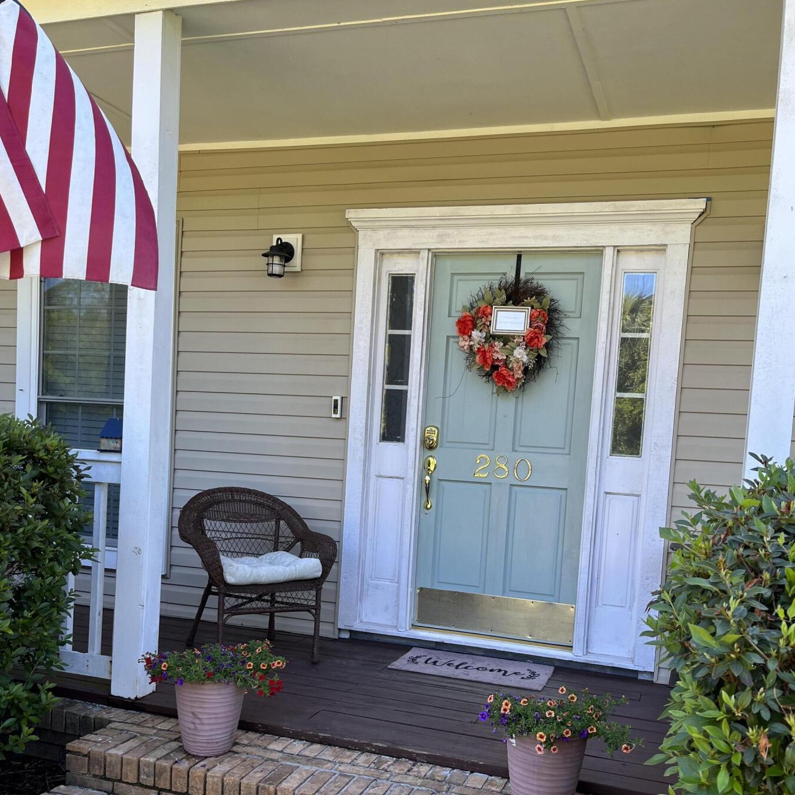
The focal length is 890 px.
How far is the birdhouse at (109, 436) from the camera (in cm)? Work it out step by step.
Opposite edges: (111, 416), (110, 452)
Physical size ≈ 15.0 cm
Apparent size = √((111 − 110)² + (452 − 416)²) = 36 px
Depth = focal length × physical size ÷ apparent size = 890 × 15.0 ÷ 36 = 370.8 cm
